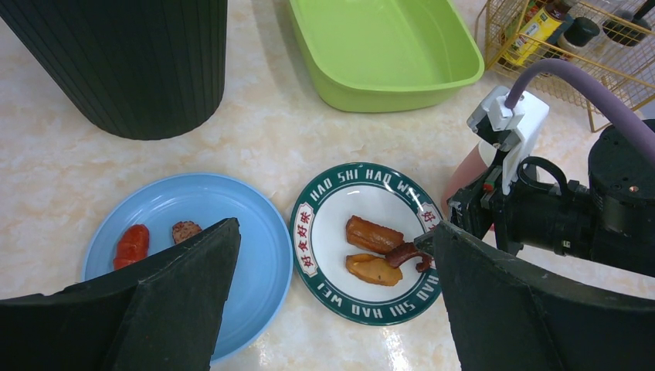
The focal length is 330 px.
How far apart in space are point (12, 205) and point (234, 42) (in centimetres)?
35.0

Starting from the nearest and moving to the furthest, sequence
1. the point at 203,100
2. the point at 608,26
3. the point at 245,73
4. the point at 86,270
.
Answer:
the point at 86,270 → the point at 203,100 → the point at 245,73 → the point at 608,26

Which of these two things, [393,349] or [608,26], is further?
[608,26]

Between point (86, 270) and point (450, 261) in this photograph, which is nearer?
point (450, 261)

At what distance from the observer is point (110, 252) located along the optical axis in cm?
32.5

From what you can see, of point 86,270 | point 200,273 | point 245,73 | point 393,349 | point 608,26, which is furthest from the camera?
point 608,26

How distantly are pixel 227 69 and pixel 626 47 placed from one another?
644mm

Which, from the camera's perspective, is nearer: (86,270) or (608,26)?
(86,270)

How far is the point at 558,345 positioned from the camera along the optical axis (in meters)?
0.07

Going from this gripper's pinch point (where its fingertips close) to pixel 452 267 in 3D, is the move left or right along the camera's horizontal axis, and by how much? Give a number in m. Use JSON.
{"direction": "right", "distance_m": 0.044}

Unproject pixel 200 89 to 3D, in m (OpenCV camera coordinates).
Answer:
(-0.152, -0.110, 0.381)

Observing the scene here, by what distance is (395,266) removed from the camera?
0.38m

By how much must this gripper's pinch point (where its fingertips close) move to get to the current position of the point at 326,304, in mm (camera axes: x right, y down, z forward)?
(-7, 105, 198)

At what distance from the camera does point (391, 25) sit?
2.052 feet

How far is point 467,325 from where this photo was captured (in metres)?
0.11

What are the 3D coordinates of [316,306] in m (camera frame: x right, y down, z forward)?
(-0.019, 0.133, 0.368)

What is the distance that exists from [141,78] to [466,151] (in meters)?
0.45

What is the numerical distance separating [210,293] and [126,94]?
0.986ft

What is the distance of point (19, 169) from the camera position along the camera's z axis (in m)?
0.36

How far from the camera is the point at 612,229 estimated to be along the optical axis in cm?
20.7

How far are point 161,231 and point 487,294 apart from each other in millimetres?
350

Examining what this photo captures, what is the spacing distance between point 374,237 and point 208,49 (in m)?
0.27

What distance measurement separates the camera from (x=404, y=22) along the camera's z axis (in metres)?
0.64

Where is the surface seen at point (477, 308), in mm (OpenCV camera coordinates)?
(44, 38, 101)

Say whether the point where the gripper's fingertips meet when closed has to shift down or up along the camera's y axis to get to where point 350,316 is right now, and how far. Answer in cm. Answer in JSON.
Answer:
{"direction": "down", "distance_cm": 11.7}

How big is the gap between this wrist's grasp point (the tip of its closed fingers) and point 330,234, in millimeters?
260

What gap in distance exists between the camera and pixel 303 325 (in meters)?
0.36
